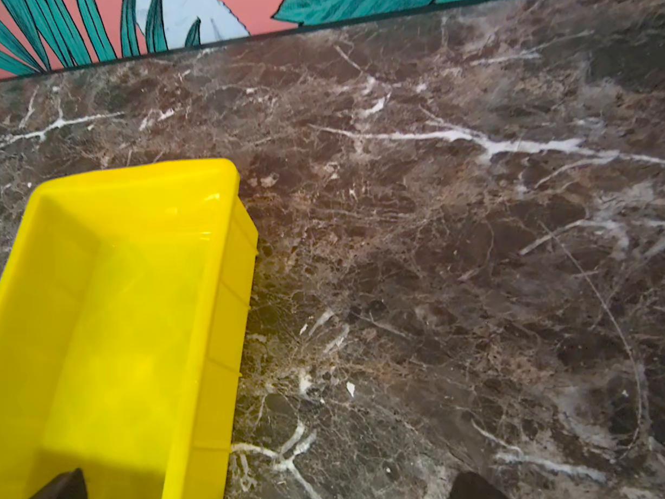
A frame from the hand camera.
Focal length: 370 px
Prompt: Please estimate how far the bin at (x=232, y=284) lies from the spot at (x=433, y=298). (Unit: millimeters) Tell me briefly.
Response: About 130 millimeters, straight-line.

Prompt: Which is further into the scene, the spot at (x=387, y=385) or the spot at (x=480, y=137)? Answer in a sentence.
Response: The spot at (x=480, y=137) is further away.

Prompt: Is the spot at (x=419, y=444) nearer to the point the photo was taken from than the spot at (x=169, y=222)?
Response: Yes

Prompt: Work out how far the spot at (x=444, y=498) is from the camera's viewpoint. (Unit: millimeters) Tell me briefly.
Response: 203 millimeters, roughly.

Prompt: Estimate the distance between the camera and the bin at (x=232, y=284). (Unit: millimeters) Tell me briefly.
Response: Around 225 millimeters.

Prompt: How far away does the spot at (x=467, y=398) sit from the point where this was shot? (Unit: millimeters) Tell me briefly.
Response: Estimated at 223 millimeters.

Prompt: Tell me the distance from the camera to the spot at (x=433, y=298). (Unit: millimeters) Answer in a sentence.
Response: It's roughly 252 millimeters from the lens.

